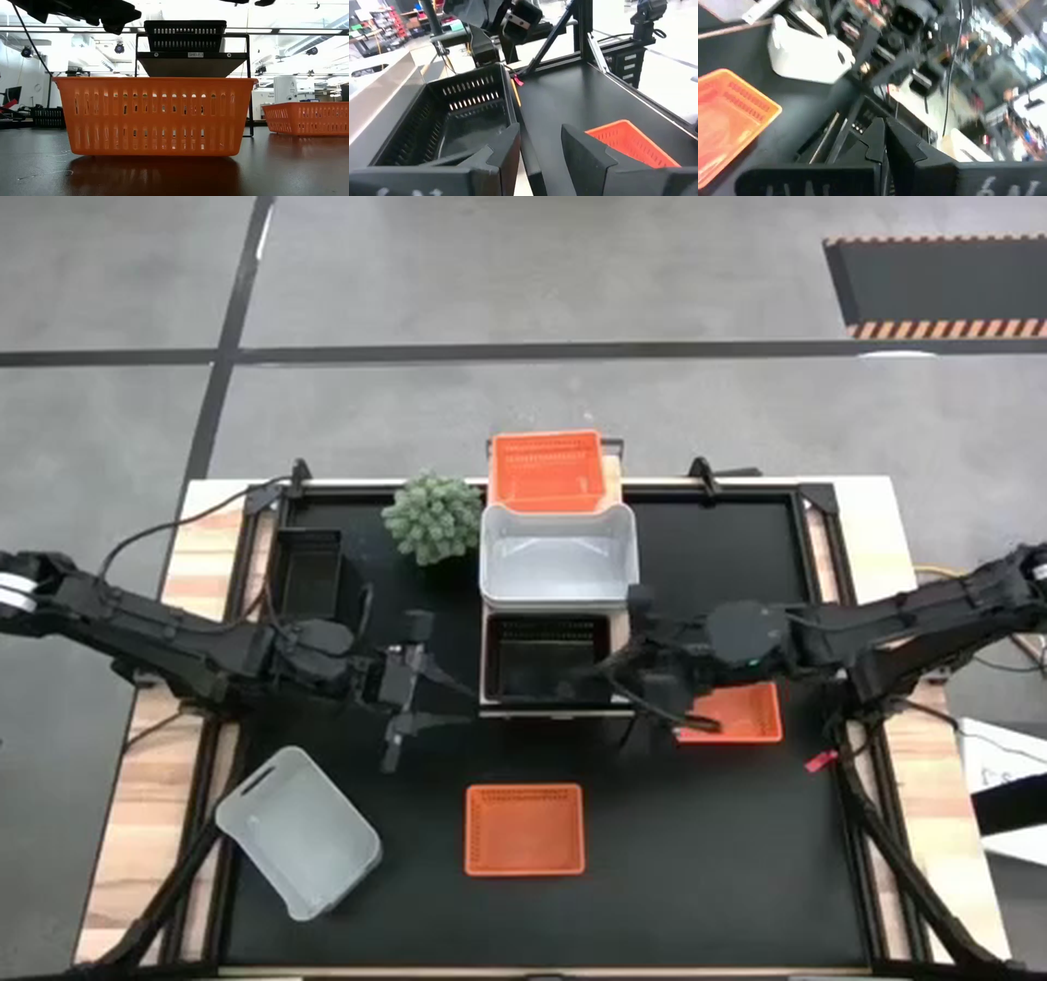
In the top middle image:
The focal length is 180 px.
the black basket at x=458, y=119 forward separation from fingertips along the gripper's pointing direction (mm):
135
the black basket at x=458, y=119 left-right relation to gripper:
left
